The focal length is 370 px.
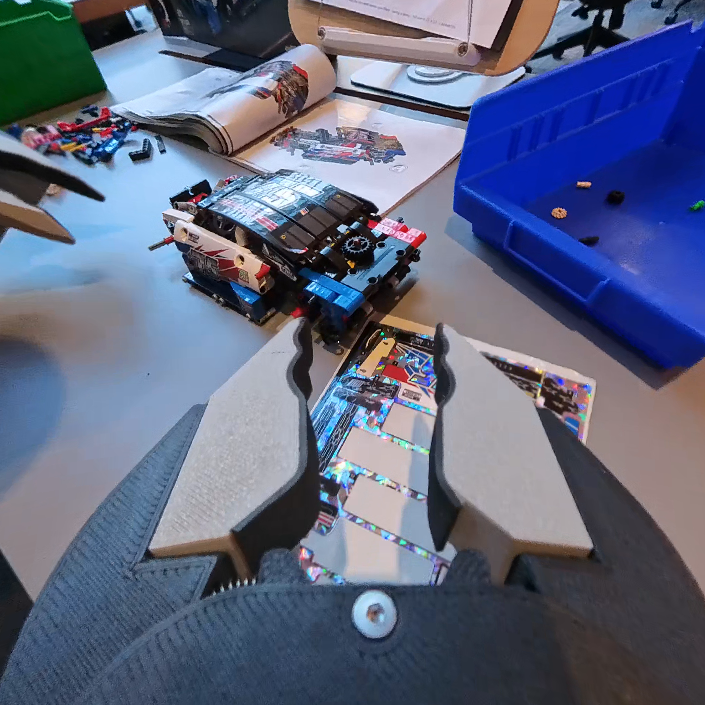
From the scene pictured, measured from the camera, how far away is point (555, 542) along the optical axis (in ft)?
0.197

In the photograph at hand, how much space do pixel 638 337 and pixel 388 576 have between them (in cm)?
20.1

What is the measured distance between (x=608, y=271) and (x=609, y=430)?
0.096 metres

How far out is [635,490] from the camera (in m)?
0.186

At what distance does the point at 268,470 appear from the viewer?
76 mm

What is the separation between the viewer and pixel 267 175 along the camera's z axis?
30.1 centimetres

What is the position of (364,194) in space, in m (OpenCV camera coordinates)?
(0.015, -0.163, 0.383)

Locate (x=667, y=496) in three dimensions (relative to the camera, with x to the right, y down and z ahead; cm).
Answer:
(16.7, 7.6, 18.2)

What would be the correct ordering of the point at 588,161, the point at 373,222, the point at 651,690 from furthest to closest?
the point at 588,161
the point at 373,222
the point at 651,690

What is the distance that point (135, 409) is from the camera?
0.259 m

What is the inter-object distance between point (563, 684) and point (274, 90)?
22.11 inches

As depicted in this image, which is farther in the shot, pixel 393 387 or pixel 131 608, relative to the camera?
pixel 393 387

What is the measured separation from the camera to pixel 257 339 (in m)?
0.284

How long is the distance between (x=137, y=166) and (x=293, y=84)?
0.220 m

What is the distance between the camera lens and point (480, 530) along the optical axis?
6.4cm

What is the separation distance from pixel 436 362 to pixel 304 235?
163mm

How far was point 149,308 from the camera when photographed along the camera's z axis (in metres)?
0.320

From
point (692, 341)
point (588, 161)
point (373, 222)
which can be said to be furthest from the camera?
point (588, 161)

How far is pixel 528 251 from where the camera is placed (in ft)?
0.836

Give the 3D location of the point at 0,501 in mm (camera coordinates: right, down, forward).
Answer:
(-209, 89, 231)

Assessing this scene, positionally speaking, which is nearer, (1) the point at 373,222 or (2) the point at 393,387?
(2) the point at 393,387

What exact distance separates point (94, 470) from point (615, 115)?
50.1cm

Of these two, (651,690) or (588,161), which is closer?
(651,690)
